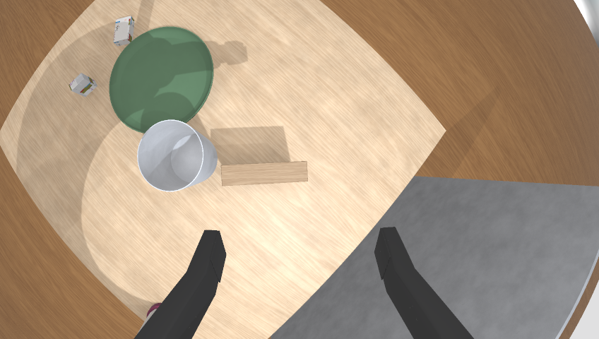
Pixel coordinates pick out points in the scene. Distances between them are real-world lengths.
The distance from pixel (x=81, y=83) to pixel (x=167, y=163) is 11.5 inches.
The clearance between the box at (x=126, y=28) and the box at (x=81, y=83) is 4.0 inches.
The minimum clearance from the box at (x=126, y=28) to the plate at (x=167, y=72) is 0.6 inches.
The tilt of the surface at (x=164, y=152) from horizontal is 89°.
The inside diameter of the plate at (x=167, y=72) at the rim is 9.9 inches.
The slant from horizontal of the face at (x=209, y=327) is 0°.
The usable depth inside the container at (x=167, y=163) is 7.0 inches.
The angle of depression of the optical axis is 80°.
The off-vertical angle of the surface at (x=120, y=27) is 90°.
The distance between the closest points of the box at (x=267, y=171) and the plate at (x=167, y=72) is 5.1 inches.
